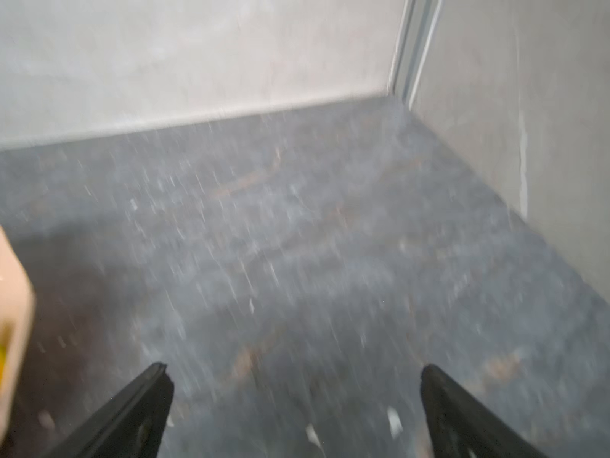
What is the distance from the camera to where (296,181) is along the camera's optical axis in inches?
11.16

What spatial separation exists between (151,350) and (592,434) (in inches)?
10.63

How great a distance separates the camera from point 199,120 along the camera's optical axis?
1.218 feet

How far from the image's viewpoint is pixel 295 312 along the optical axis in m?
0.19

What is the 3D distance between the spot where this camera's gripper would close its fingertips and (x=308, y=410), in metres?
0.08

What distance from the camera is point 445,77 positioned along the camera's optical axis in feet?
1.06

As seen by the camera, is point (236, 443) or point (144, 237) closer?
point (236, 443)

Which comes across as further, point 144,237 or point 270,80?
point 270,80

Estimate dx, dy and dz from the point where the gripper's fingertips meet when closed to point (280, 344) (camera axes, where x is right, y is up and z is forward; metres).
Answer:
(-0.014, -0.025, 0.084)

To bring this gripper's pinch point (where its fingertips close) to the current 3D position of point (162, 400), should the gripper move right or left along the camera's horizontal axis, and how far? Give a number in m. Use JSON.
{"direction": "left", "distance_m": 0.046}

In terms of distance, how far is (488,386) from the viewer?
0.16 metres

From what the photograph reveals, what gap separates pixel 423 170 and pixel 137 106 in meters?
0.39

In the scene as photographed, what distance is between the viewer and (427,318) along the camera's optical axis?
0.19 m

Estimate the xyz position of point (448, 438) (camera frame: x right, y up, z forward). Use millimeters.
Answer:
(44, -61, 81)

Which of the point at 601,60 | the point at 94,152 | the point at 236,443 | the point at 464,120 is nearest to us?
the point at 236,443

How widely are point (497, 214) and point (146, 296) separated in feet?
1.06

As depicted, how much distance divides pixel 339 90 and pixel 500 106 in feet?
0.71

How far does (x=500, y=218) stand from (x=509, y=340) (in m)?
0.12

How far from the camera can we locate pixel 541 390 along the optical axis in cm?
16.0

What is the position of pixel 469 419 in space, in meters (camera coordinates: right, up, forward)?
(0.043, -0.047, 0.069)

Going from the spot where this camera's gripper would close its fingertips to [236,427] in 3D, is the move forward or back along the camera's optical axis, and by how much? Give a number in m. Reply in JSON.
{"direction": "forward", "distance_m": 0.055}

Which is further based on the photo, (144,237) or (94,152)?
(94,152)

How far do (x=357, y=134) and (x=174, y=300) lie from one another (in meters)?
0.28

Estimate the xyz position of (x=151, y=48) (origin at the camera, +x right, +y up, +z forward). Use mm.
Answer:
(-193, 212, 317)

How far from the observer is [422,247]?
0.23 meters

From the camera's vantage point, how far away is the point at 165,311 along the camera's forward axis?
0.19 m

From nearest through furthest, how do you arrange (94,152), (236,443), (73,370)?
(236,443) → (73,370) → (94,152)
